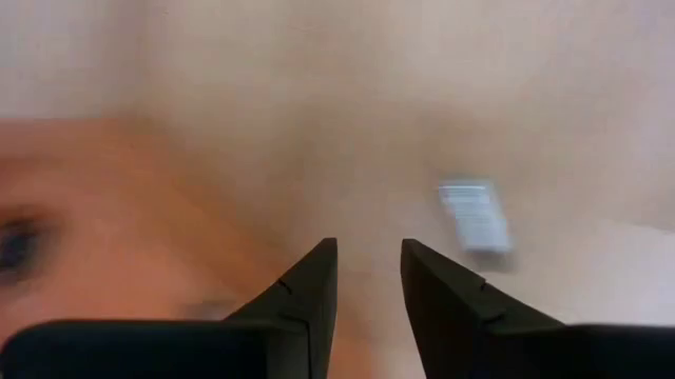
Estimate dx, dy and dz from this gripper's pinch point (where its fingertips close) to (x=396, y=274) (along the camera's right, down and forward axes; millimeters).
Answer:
(14, 17, 39)

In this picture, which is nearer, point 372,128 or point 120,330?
point 120,330

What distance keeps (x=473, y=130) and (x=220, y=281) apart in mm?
124

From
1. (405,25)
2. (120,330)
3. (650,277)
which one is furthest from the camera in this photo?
(650,277)

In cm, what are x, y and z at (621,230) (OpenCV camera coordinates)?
(11.0, 1.5, 13.1)

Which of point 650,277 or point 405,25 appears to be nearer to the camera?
point 405,25

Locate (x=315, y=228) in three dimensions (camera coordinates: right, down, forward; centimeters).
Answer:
(-0.9, 1.6, 14.3)

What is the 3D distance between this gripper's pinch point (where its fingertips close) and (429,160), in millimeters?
43

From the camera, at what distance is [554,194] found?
129mm

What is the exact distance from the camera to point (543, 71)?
0.11 m

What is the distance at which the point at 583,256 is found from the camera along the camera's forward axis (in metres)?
0.14

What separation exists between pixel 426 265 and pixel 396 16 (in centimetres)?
8.0

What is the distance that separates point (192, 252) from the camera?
15.1 centimetres

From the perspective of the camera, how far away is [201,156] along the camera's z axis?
0.445 feet

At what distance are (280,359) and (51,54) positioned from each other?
14.8 centimetres

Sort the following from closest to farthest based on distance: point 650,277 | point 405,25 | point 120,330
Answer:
point 120,330, point 405,25, point 650,277

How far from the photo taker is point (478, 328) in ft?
0.20

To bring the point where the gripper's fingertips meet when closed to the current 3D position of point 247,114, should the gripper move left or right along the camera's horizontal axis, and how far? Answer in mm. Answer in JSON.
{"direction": "left", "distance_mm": 45}

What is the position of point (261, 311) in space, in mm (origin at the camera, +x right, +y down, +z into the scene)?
(-14, 22, 62)

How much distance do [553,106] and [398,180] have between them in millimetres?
59

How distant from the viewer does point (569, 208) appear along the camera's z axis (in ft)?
0.43

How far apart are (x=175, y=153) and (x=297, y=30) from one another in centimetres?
6.8

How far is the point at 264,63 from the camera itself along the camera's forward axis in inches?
4.76

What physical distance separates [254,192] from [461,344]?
9.7 centimetres

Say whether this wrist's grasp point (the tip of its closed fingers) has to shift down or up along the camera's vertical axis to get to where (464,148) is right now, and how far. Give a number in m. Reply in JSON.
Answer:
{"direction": "up", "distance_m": 0.034}

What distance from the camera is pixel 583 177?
125mm

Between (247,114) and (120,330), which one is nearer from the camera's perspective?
(120,330)
